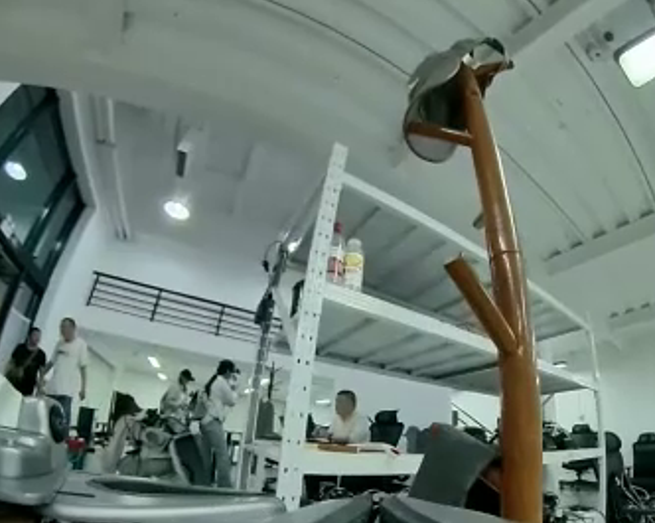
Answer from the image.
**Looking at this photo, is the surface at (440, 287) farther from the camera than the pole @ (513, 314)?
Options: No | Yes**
Yes

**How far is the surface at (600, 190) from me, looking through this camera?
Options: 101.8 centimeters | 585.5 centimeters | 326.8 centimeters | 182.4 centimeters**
182.4 centimeters

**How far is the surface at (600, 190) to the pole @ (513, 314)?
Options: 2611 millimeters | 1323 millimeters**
2611 millimeters

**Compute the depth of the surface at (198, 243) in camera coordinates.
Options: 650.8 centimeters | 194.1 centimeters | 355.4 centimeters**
650.8 centimeters

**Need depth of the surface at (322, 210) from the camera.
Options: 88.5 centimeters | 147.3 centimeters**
88.5 centimeters

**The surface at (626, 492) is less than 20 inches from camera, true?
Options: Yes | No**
No

